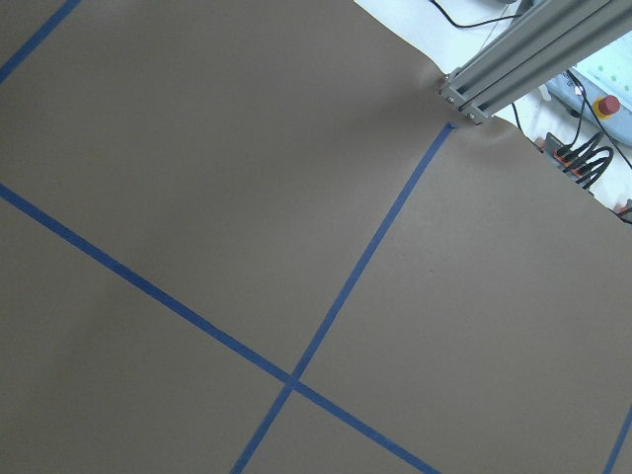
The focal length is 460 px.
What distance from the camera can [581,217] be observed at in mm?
589

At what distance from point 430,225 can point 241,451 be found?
12.37 inches

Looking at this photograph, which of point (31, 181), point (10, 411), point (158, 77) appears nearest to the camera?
point (10, 411)

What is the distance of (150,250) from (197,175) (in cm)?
8.9

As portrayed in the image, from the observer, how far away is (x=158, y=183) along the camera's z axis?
18.10 inches

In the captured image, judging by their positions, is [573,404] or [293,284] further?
[573,404]

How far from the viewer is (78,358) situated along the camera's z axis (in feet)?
1.381

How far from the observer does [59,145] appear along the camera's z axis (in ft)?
1.445

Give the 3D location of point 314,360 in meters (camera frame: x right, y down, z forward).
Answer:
(-0.002, 0.126, 0.477)

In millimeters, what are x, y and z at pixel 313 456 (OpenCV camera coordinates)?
(-3, 219, 464)

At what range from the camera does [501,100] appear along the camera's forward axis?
0.509m

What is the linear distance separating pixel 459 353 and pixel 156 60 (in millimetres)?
456

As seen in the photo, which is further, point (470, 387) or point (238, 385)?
point (470, 387)

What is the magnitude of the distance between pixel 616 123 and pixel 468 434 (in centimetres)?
54.5

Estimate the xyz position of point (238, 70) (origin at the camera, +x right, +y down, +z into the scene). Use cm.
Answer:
(-8.4, -18.3, 49.7)

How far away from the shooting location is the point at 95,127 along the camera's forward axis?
0.451 metres

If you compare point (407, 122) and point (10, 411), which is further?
point (407, 122)

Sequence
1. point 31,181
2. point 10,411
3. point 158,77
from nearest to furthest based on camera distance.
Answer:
point 10,411 → point 31,181 → point 158,77

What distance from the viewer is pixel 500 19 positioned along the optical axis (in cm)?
70.8

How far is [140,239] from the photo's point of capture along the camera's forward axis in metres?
0.448

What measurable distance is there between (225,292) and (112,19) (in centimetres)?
30.3

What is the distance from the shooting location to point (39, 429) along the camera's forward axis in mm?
405

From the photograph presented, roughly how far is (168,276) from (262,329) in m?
0.107
